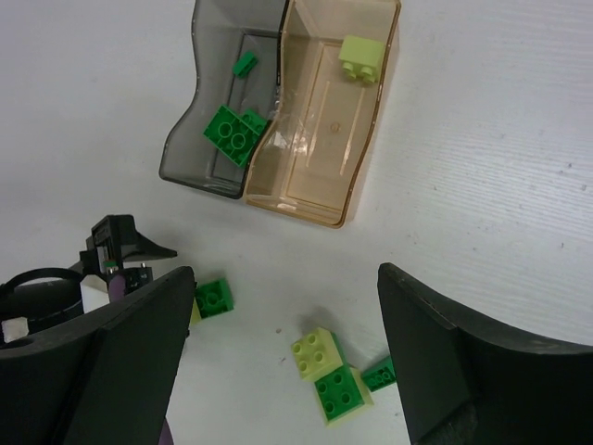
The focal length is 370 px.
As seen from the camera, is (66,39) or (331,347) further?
(66,39)

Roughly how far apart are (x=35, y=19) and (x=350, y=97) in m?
0.40

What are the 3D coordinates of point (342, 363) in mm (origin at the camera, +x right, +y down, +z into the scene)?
(36, 113, 298)

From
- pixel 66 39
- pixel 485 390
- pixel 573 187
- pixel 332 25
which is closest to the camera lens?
pixel 485 390

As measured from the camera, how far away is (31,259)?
1.445 ft

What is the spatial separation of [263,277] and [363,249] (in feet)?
0.32

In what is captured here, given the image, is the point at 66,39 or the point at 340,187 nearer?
the point at 340,187

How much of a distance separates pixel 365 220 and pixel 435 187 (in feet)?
0.21

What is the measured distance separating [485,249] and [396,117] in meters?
0.13

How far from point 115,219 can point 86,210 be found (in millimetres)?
199

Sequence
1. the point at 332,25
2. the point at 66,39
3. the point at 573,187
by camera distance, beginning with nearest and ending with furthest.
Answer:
the point at 573,187 → the point at 332,25 → the point at 66,39

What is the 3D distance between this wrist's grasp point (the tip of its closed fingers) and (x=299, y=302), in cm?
19.2

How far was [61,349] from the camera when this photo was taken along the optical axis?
6.9 cm

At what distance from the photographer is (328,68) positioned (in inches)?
12.61

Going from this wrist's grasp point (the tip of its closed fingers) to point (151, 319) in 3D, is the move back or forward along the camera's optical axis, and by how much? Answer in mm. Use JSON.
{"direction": "back", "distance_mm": 43}

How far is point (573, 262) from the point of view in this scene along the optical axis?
0.27 m

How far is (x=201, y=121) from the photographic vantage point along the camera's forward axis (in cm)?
33.1

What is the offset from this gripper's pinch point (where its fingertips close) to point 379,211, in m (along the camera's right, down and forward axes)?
(0.074, -0.031, 0.161)

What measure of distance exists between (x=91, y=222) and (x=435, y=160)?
365mm

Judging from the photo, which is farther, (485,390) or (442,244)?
(442,244)

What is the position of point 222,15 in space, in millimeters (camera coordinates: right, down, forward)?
(-66, -183, 317)

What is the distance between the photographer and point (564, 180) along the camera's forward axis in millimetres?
268

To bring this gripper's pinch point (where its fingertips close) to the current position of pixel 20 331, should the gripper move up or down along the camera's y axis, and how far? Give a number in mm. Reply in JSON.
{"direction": "down", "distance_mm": 45}

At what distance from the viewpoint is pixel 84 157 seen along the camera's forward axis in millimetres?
411

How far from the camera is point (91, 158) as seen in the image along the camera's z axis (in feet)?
1.34

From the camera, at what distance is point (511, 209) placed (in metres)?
0.28

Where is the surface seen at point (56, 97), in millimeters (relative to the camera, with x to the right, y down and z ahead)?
(-283, -149, 422)
